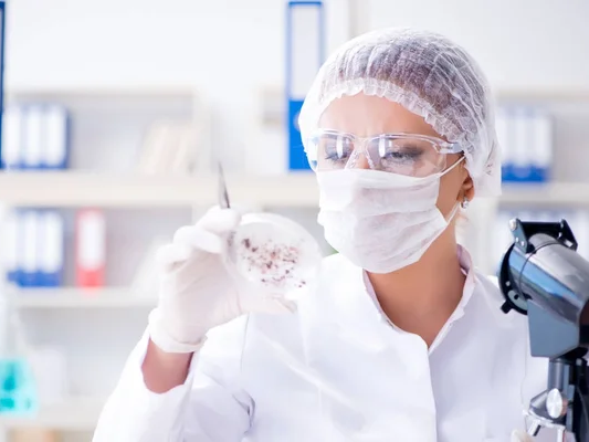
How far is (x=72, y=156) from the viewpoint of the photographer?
3949 mm

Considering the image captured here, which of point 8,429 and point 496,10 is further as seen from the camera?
point 496,10

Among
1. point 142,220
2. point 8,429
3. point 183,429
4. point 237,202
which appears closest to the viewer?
point 183,429

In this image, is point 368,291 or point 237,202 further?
point 237,202

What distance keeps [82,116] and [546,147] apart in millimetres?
2187

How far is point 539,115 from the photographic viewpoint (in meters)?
3.54

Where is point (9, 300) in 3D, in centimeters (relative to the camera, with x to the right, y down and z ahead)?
(-106, 30, 301)

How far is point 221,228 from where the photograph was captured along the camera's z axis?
37.5 inches

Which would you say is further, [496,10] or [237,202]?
[496,10]

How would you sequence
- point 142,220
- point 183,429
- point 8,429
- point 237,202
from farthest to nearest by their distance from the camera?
1. point 142,220
2. point 8,429
3. point 237,202
4. point 183,429

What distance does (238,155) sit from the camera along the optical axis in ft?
13.1

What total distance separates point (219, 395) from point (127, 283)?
2.81 meters

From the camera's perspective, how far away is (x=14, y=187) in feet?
5.45

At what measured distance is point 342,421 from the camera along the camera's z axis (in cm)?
127

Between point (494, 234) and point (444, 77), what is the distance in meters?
2.32

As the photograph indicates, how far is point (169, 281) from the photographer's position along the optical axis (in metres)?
1.01

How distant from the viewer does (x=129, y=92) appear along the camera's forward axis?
3.78 meters

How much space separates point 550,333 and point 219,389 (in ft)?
1.94

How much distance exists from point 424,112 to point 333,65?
0.17 metres

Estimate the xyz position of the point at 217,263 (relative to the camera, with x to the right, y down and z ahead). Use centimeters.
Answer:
(-10, 5, 104)

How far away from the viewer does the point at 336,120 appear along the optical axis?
4.23 feet

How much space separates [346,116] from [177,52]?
2.86 m

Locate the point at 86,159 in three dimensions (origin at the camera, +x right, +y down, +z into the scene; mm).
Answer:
(-1019, -301, 3947)
